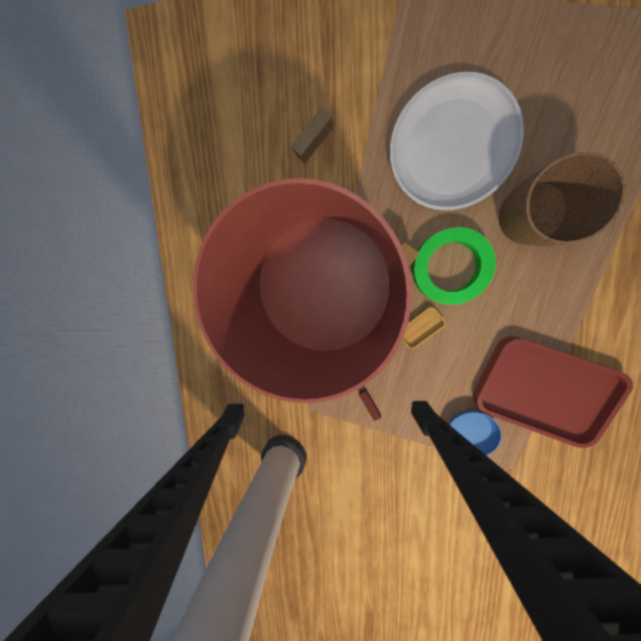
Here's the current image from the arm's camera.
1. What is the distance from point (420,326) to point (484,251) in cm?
15 centimeters
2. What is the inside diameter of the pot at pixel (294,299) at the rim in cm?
23 centimeters
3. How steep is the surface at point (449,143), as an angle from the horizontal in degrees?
0°
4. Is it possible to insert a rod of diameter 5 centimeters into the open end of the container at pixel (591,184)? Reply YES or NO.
YES
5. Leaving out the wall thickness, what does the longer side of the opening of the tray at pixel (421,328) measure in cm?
7 centimeters
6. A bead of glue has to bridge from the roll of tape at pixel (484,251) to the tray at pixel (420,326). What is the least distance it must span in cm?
1 centimeter
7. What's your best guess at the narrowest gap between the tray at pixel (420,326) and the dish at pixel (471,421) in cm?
13 centimeters
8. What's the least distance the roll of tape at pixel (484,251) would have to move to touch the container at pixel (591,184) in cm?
3 centimeters
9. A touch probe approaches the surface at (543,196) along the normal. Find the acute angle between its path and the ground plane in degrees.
90°
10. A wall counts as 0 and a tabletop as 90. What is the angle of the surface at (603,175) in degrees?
1°
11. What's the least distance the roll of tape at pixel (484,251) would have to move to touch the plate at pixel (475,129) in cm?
3 centimeters
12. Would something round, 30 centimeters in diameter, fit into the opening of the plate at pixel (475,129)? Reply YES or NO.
NO
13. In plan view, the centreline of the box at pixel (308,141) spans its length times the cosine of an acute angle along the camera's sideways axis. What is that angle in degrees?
46°
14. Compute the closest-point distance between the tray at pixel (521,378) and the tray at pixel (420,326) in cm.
9 centimeters
